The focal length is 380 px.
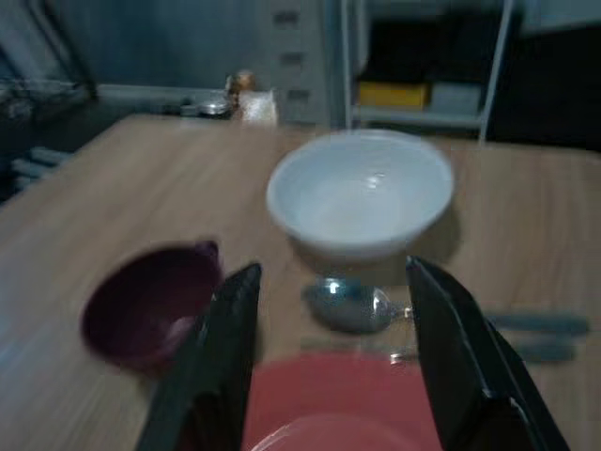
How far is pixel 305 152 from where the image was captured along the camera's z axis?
0.379m

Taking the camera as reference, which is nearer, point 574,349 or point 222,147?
point 574,349

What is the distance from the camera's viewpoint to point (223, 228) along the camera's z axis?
39.3 centimetres

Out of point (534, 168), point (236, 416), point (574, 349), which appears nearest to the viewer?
point (236, 416)

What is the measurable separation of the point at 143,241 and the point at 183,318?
135 mm

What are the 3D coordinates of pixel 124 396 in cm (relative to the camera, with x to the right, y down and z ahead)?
(-13.2, 12.5, 28.1)

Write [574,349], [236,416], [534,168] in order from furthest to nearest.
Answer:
[534,168] → [574,349] → [236,416]

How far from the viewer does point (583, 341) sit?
0.253 meters

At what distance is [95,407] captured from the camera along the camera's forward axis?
0.916 ft

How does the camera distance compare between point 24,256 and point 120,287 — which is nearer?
point 120,287

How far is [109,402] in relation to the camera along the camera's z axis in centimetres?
27.9

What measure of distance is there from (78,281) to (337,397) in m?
0.283

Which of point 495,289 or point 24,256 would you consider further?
point 24,256

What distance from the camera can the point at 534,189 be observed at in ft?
1.170

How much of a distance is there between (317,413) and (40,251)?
361mm

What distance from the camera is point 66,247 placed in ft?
1.373

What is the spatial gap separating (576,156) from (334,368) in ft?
1.056

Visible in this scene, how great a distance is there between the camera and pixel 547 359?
250mm

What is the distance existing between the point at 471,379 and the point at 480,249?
27.6 cm

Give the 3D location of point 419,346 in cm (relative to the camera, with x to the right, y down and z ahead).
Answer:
(2.9, 3.1, 9.9)

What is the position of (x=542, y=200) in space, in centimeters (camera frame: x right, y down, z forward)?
(21.4, -2.2, 34.6)

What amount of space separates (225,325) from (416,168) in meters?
0.309

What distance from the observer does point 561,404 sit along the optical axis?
0.230 m
